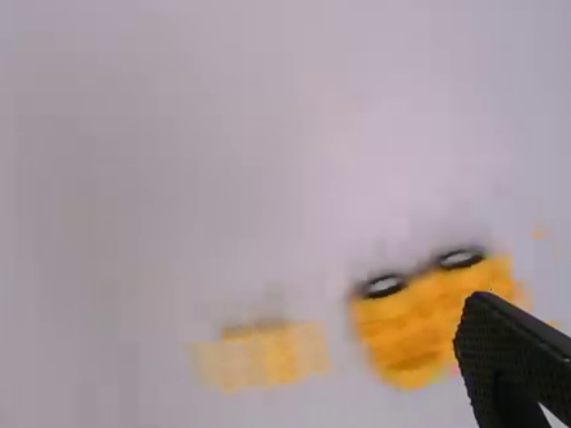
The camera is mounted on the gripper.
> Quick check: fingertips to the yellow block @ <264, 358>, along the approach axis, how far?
16.1cm
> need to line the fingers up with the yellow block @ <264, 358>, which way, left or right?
Right
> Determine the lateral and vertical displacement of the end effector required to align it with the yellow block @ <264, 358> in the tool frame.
Right: 3.3cm / down: 19.8cm
